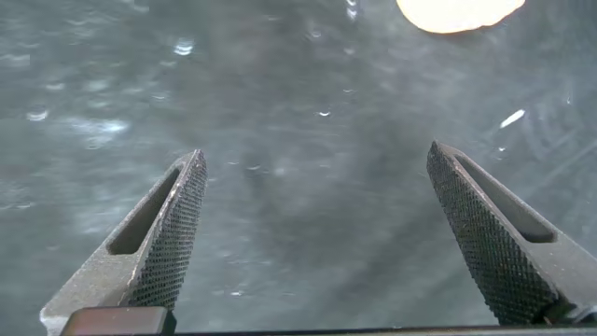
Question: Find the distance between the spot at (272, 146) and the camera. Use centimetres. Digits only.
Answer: 18.0

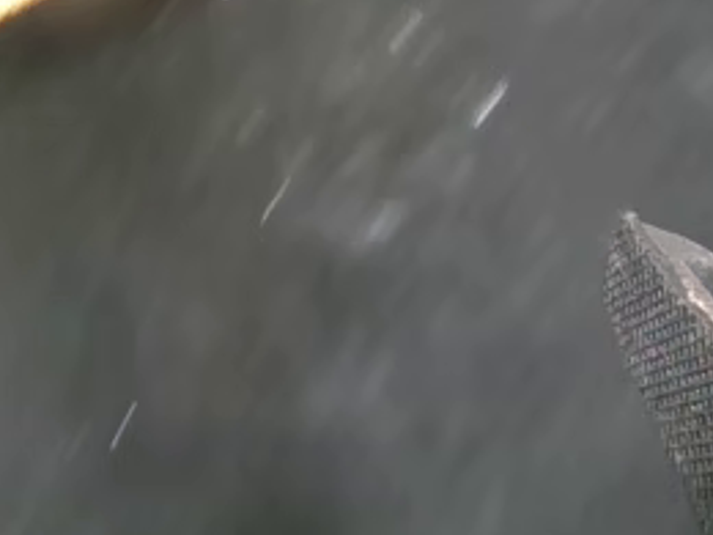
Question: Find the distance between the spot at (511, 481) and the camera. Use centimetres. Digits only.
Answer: 26.3

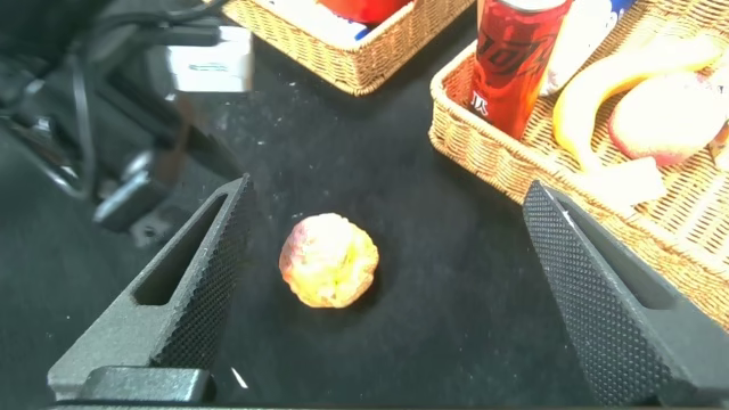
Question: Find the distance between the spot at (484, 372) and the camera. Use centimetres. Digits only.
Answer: 27.2

